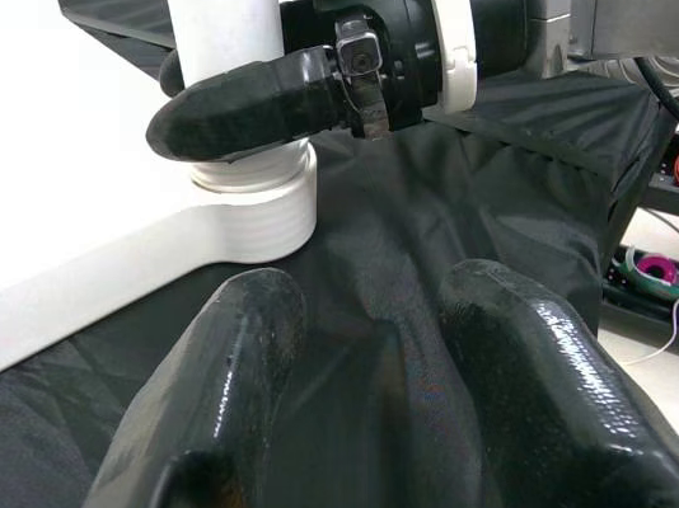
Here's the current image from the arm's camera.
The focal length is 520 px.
Of the spot at pixel (514, 321) and the spot at pixel (435, 37), the one sitting further away is the spot at pixel (435, 37).
The spot at pixel (131, 332) sits deeper in the scene than the spot at pixel (471, 488), by 4.4 centimetres.
Between the spot at pixel (599, 382) and the spot at pixel (363, 154), the nearer to the camera turns out to be the spot at pixel (599, 382).
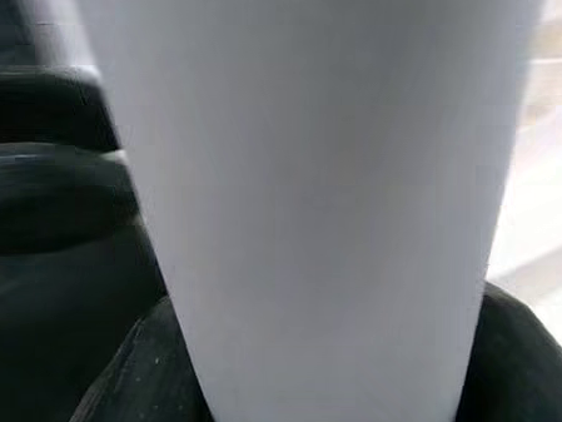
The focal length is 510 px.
Of the spot at pixel (3, 90) and the spot at pixel (252, 287), the one sitting further away is the spot at pixel (3, 90).
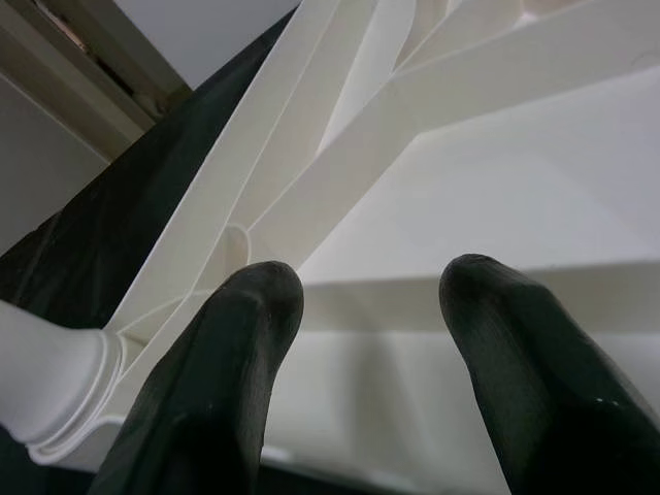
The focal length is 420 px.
Of the spot at pixel (388, 377) and the spot at pixel (235, 311), the one sitting further away is the spot at pixel (388, 377).
